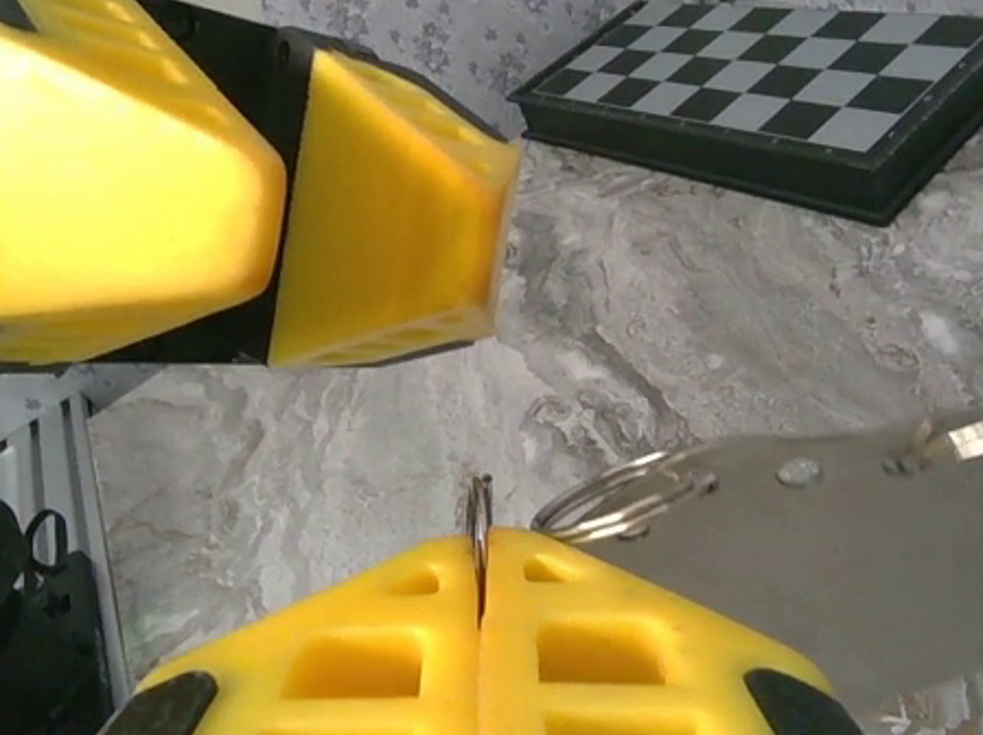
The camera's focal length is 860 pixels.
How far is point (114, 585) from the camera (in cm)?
53.3
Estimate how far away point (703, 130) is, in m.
0.601
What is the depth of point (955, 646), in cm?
32.2
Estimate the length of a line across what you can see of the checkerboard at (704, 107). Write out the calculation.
True size ≈ 36.2 cm
Edge pixels: (515, 98), (981, 122)
Size in the image = √((981 − 515)² + (122 − 98)²) = 467 px
